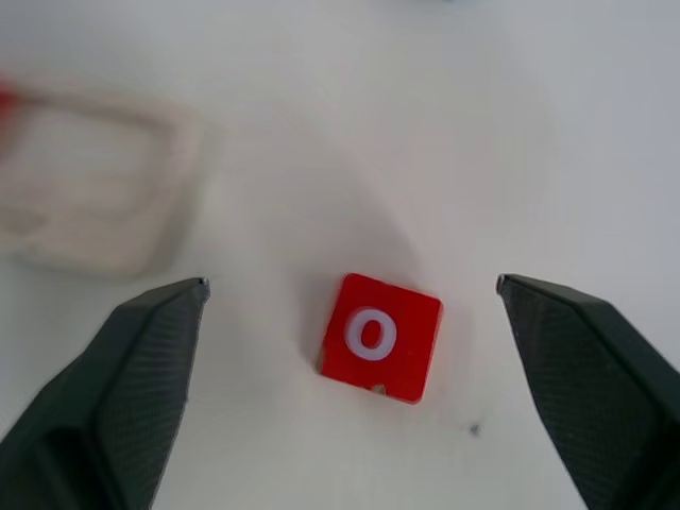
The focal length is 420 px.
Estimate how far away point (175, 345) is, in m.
0.082
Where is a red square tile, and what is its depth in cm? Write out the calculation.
Location: (378, 340)
Opposite edges: (366, 388), (397, 287)
Size in the image = √((397 - 366)² + (388 - 287)²) = 106 px
True size ≈ 2.9 cm
Distance from the camera = focal length × true size / size in the image = 420 × 2.9 / 106 = 11.5 cm
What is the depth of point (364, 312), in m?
0.119
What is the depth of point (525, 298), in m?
0.092
